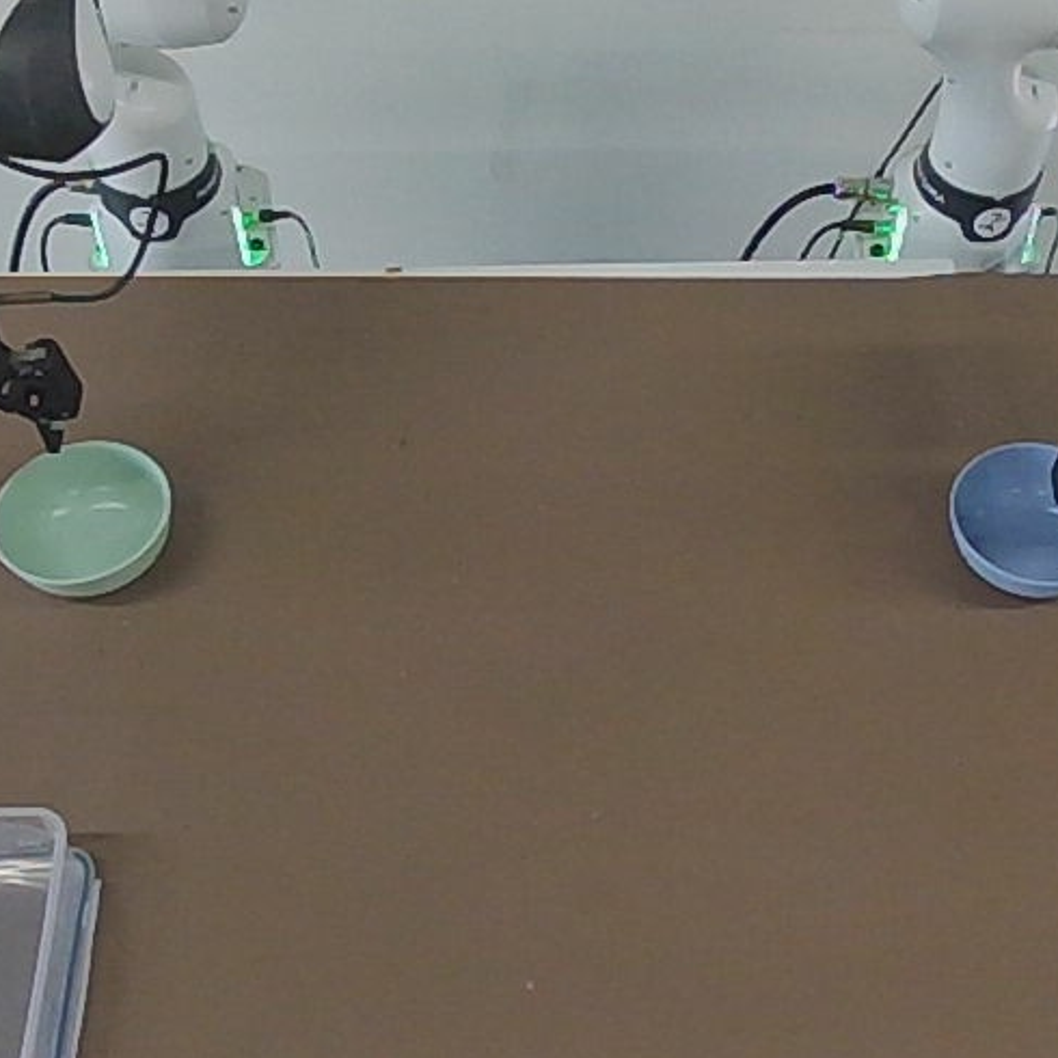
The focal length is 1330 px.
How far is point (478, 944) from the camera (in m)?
0.881
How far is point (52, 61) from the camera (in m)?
0.762
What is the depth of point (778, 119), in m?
1.865
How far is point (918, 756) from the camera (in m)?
0.968
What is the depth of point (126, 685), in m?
0.990
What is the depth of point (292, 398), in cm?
115.5
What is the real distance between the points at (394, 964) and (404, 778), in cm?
13.2
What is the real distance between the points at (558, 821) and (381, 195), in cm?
126.5
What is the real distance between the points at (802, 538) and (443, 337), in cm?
37.5
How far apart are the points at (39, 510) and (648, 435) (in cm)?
50.0
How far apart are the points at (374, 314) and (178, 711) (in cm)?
42.3
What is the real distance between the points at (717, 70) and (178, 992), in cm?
140.0
